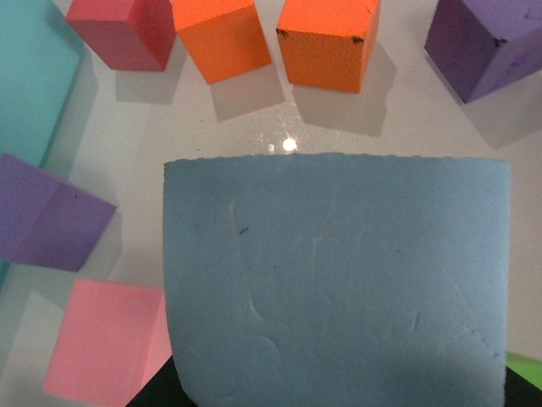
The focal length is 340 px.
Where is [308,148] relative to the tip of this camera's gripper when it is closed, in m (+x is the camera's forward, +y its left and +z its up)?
(0.165, -0.021, 0.069)

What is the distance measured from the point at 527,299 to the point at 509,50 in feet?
0.500

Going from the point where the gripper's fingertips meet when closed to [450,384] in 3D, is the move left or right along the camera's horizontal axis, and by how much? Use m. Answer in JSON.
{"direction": "right", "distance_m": 0.021}

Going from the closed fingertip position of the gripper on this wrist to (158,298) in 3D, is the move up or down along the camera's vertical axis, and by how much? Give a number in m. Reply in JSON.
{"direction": "down", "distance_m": 0.028}

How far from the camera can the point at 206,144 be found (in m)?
0.285

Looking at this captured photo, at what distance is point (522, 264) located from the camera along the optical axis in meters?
0.214

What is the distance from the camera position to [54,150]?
0.316 meters

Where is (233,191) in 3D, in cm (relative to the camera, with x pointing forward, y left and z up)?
(6.0, 0.7, 0.3)

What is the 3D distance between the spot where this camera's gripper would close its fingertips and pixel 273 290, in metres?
0.044

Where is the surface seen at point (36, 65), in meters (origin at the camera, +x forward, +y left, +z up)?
(0.296, 0.208, 0.126)

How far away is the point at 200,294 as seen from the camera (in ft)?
0.199

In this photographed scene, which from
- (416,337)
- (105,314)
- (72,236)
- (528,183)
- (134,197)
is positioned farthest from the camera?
(134,197)

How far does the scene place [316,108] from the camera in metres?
0.273

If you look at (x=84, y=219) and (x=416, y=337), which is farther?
(x=84, y=219)

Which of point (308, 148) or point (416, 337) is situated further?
point (308, 148)

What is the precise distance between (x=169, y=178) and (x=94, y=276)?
24.9 cm

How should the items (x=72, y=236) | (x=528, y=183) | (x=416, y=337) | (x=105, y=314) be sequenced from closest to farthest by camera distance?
1. (x=416, y=337)
2. (x=105, y=314)
3. (x=528, y=183)
4. (x=72, y=236)

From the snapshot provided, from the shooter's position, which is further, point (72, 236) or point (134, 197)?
point (134, 197)

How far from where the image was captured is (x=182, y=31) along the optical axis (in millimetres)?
242

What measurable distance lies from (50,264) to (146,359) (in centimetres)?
12.1

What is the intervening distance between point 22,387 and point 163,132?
0.231 m

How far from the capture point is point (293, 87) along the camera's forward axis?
0.927 ft

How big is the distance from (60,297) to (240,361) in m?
0.276

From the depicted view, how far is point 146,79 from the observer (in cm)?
31.8

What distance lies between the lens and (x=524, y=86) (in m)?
0.245

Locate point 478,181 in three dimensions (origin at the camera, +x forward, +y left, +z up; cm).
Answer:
(5.4, -3.3, 0.4)

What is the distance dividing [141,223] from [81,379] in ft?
0.405
